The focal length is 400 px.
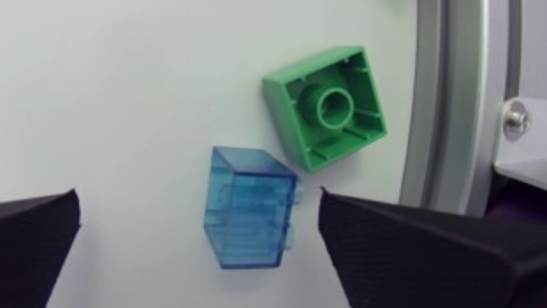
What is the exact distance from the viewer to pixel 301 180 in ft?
0.501

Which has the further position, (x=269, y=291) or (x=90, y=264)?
(x=269, y=291)

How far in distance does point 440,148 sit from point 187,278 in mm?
109

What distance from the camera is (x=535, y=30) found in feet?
0.426

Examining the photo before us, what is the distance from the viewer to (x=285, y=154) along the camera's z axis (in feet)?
0.483

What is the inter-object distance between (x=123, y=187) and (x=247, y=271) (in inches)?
2.35

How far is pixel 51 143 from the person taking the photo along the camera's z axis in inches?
4.68

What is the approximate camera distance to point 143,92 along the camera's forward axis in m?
0.125

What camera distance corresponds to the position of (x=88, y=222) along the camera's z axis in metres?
0.130

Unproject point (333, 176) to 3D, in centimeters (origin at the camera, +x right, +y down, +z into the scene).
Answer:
(2.4, 0.9, 15.7)

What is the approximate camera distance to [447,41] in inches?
5.51

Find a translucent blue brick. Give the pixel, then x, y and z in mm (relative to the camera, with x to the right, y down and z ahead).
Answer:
[252, 206], at (-6, 15, 113)

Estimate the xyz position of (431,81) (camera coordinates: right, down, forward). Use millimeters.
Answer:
(64, -27, 150)

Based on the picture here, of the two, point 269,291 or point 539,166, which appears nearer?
point 539,166

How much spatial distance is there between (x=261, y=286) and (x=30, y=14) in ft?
0.442

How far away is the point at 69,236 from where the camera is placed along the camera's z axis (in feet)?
0.318

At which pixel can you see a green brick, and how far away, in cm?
(329,104), 13.1 cm
